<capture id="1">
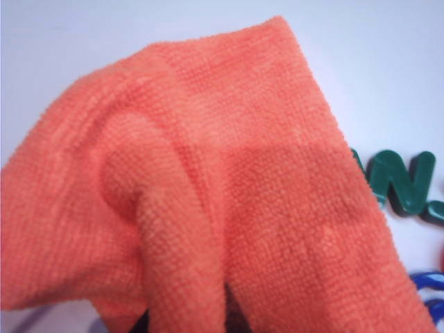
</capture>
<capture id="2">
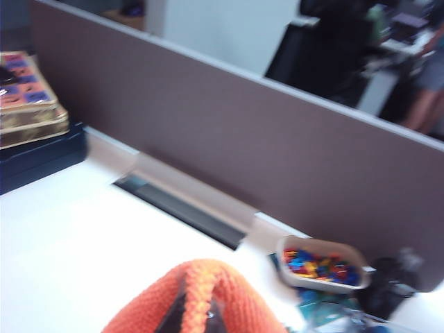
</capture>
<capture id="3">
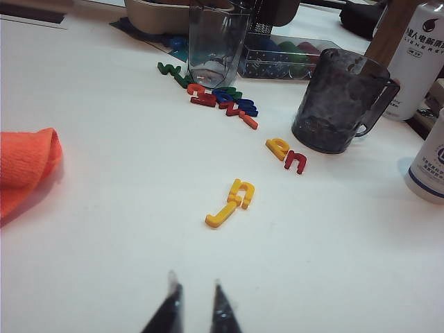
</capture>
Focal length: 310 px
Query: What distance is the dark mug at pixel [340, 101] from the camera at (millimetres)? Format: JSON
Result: {"result_mm": 332}
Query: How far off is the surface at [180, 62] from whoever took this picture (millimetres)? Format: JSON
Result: {"result_mm": 478}
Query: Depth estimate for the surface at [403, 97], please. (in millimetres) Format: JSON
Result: {"result_mm": 463}
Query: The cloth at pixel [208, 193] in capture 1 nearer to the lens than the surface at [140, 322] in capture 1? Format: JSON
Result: {"result": false}
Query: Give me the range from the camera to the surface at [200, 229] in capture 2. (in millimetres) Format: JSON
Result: {"result_mm": 763}
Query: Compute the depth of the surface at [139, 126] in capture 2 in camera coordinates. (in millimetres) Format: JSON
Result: {"result_mm": 879}
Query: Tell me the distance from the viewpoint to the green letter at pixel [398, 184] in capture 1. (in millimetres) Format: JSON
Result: {"result_mm": 112}
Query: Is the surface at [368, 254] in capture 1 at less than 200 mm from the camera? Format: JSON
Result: {"result": true}
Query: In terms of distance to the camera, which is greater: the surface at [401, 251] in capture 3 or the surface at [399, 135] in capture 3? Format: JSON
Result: {"result": "surface at [399, 135] in capture 3"}
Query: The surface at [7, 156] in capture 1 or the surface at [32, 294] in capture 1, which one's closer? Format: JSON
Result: {"result": "surface at [32, 294] in capture 1"}
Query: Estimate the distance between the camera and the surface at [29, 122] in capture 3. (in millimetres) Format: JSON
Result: {"result_mm": 301}
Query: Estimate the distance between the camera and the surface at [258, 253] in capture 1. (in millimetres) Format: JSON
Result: {"result_mm": 104}
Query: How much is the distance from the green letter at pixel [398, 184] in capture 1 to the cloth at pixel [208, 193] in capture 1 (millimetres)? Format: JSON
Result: {"result_mm": 67}
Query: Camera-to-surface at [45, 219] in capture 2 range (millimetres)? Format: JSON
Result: {"result_mm": 701}
